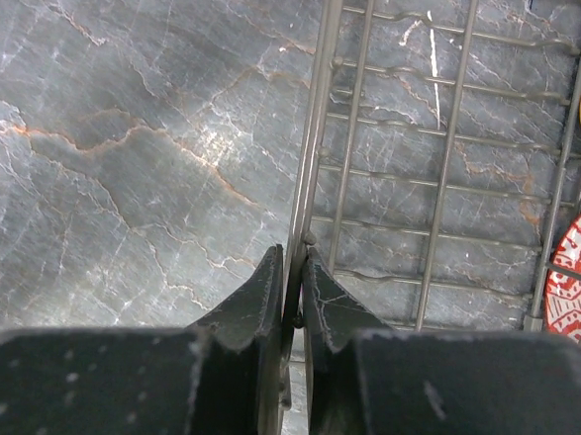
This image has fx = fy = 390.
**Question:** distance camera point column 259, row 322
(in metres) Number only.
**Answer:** 0.079

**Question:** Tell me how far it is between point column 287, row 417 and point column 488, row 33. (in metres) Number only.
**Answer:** 0.257

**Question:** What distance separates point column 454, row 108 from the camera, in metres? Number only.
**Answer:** 0.221

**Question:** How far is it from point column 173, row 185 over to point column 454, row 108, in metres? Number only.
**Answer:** 0.168

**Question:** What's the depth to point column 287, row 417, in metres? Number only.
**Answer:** 0.234

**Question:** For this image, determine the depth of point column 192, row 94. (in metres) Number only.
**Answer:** 0.218

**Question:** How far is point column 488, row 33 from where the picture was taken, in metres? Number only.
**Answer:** 0.219

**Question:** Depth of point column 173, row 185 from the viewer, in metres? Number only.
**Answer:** 0.222

